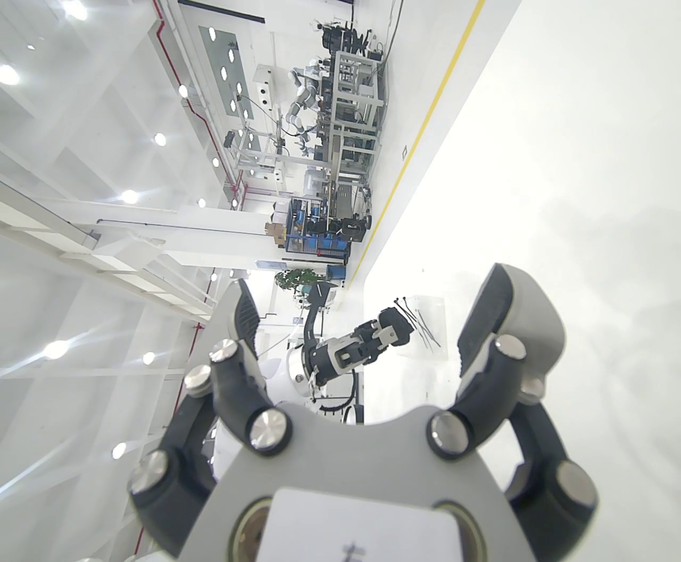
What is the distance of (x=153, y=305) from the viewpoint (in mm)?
5262

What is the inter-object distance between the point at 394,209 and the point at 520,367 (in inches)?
113.97

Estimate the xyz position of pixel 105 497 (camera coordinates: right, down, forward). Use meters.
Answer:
(-4.465, 4.094, 4.072)

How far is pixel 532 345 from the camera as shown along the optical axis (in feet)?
0.246

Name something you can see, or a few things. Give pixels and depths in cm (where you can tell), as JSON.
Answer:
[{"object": "sheet", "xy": [433, 303], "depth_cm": 38.8}, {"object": "ties", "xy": [430, 335]}]

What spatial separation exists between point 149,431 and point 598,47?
7.884 meters

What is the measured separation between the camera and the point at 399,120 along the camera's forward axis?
2.914 meters

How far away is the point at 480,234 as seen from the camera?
0.290 metres

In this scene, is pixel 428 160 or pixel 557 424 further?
pixel 428 160

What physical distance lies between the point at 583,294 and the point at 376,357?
0.245 m

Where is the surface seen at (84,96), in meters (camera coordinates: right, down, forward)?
(-3.868, -2.331, 3.289)

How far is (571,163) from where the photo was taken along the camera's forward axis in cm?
19.0

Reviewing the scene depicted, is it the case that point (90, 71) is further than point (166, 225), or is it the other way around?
point (166, 225)

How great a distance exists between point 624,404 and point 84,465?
264.64 inches

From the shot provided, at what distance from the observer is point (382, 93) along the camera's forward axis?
3.818m

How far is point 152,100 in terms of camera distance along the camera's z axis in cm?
445.3

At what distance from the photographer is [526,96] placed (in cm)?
24.0

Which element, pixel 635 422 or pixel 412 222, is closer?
pixel 635 422
